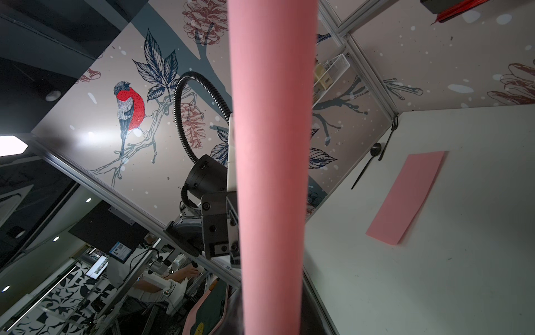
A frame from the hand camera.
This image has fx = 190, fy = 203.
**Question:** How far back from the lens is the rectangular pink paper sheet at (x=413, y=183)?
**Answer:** Roughly 552 millimeters

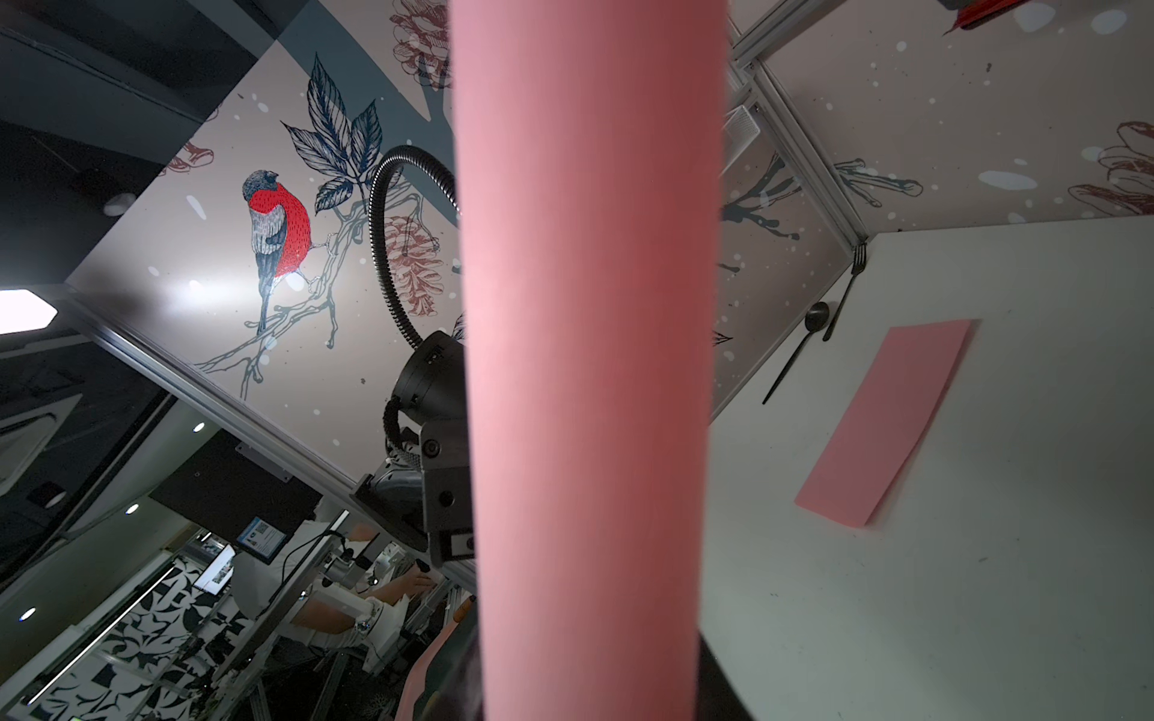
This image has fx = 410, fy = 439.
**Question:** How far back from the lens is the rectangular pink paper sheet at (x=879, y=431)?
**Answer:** Roughly 524 millimeters

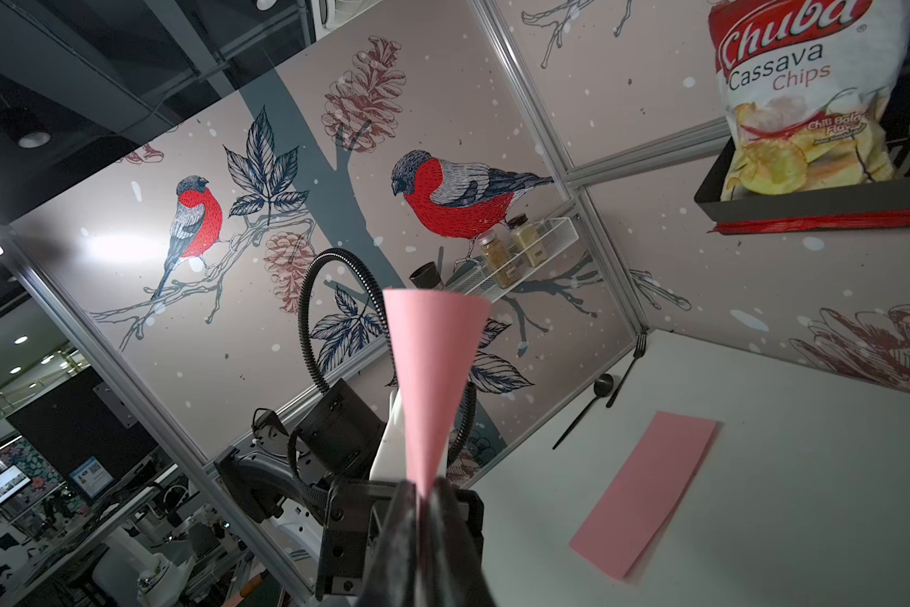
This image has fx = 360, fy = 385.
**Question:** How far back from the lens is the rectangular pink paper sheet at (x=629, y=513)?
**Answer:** Roughly 580 millimeters

